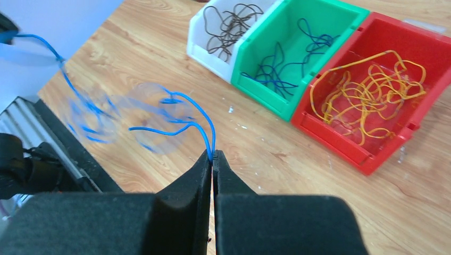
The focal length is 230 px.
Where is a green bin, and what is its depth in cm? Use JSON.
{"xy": [334, 18], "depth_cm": 34.6}
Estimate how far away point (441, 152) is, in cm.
28.9
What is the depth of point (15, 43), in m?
0.542
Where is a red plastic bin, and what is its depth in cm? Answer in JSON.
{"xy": [382, 34], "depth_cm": 31.0}
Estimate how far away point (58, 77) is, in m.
0.586
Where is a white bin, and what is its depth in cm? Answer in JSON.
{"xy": [221, 67], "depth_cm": 39.0}
